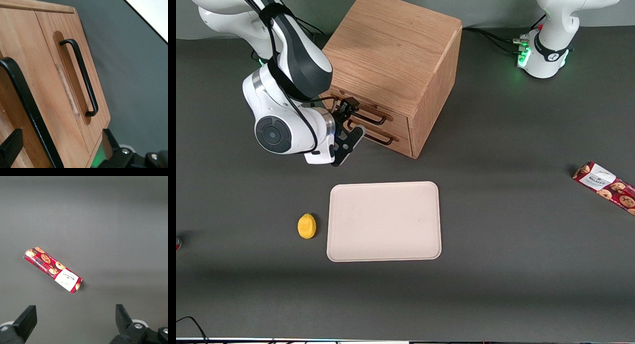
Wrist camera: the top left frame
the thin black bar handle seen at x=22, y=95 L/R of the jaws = left
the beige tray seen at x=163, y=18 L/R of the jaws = right
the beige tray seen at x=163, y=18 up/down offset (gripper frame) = up by 171 millimetres
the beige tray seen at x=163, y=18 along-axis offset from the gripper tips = 140 millimetres
